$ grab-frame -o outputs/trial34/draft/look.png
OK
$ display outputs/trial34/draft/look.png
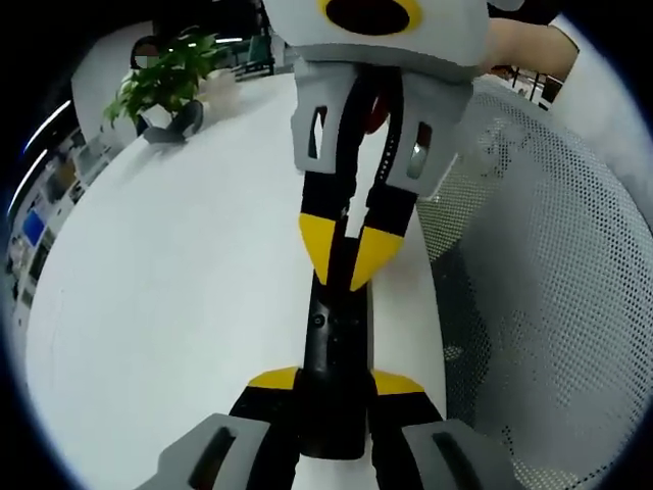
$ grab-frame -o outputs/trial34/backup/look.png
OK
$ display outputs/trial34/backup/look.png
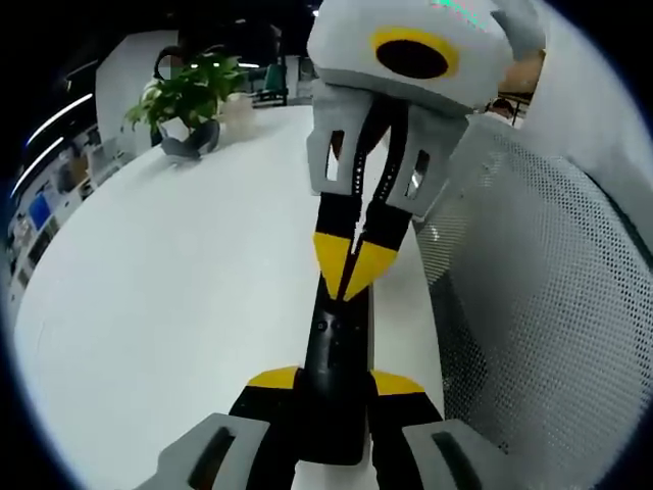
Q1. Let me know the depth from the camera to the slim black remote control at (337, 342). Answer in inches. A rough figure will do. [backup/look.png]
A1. 5 in

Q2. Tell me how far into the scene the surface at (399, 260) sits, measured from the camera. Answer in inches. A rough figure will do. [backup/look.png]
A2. 8 in

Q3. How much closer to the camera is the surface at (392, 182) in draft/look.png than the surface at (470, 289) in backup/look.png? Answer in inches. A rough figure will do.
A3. 4 in

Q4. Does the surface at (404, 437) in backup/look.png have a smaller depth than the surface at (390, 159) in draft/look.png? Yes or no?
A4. yes

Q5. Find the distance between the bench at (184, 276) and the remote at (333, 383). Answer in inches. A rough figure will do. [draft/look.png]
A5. 6 in

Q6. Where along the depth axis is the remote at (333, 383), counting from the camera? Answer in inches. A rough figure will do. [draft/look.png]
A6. 4 in

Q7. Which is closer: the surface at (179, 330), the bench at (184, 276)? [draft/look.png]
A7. the surface at (179, 330)

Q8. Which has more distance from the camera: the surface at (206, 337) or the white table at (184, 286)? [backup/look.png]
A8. the white table at (184, 286)

